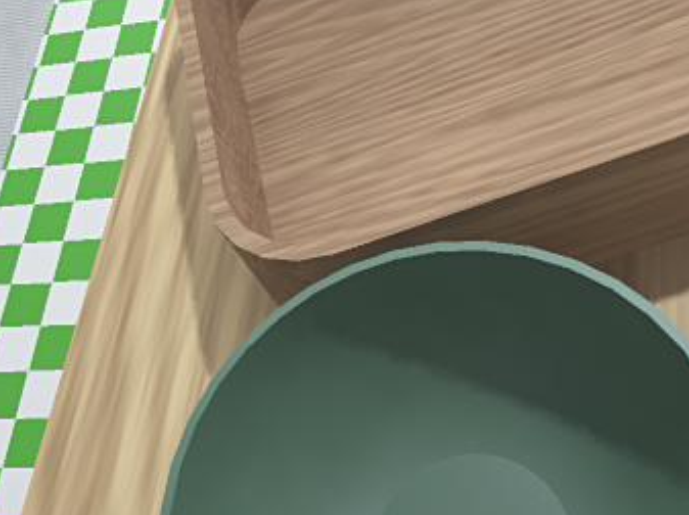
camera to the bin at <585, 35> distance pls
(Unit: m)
Maybe 0.361 m.

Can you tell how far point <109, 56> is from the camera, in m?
Its depth is about 0.443 m.

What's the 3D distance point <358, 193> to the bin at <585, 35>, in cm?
Looks like 10.6 cm.

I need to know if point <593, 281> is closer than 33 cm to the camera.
yes

